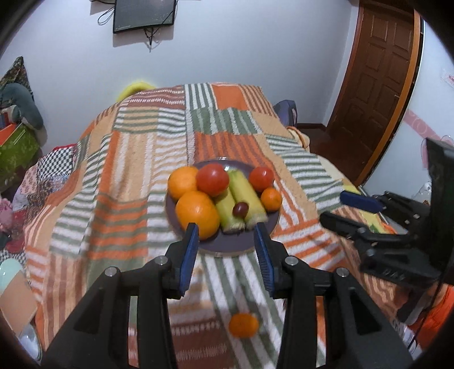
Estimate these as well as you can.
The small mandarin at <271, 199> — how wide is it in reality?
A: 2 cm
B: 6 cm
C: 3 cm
C: 3 cm
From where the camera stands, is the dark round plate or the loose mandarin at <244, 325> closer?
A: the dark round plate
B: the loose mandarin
B: the loose mandarin
